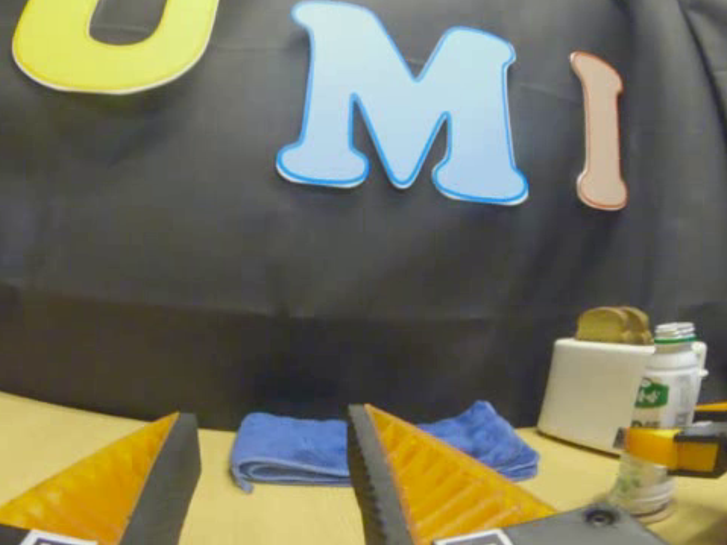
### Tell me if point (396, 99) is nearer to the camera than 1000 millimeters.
yes

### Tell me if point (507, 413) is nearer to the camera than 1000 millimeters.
yes

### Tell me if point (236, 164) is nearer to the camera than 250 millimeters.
no

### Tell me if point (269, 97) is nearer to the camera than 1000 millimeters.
yes

